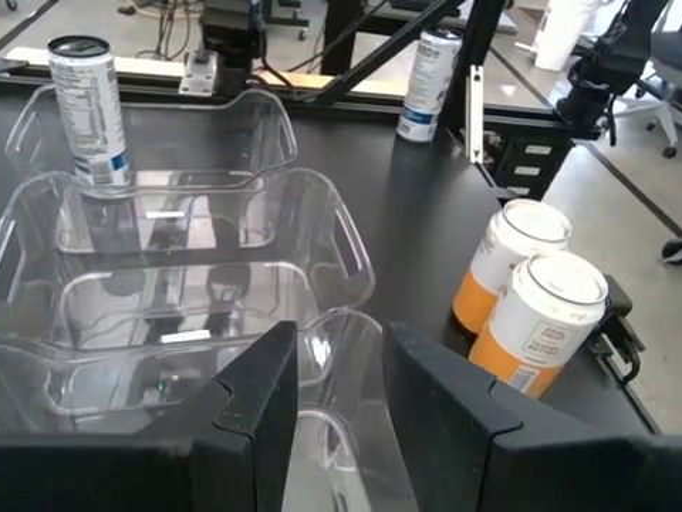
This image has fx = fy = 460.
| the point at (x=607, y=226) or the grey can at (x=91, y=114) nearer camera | The grey can at (x=91, y=114). |
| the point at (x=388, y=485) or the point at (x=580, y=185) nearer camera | The point at (x=388, y=485). |
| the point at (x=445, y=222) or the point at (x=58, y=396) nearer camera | The point at (x=58, y=396). |
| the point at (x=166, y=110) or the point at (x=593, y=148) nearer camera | The point at (x=166, y=110). |
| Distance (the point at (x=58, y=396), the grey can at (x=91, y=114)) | 25.9 cm. |
